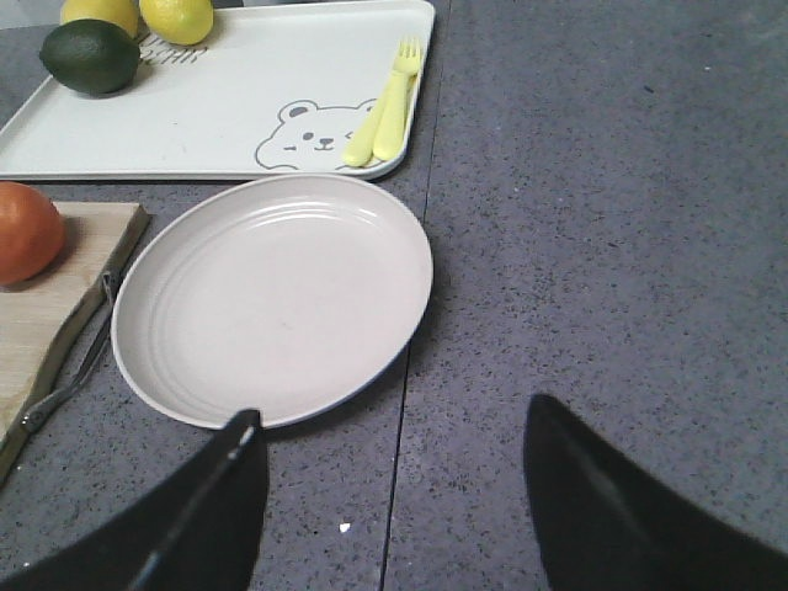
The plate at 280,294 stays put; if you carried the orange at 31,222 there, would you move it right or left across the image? right
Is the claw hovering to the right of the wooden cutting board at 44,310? Yes
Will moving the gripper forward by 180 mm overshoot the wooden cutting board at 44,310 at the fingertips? No
